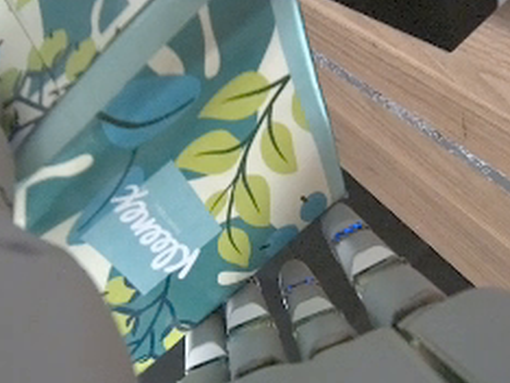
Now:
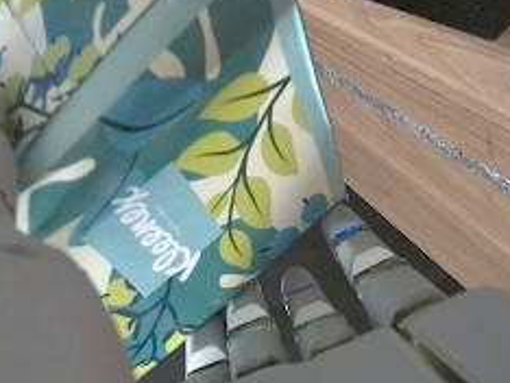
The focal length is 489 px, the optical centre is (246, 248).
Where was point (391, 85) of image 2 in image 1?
[376, 71]
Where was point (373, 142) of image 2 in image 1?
[361, 123]
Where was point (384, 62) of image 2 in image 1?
[370, 49]
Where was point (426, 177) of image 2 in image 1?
[409, 156]
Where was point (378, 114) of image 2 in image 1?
[365, 97]
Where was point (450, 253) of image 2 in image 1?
[432, 228]
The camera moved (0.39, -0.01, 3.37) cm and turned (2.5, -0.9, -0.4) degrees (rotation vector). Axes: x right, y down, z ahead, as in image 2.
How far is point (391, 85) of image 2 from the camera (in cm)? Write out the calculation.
Same point in image 1: (376, 71)
Lens distortion: small, but non-square pixels can throw off triangulation
Estimated depth ≈ 42.1 cm
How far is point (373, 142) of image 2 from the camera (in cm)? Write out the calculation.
Same point in image 1: (361, 123)
Lens distortion: small, but non-square pixels can throw off triangulation
Estimated depth ≈ 55.0 cm
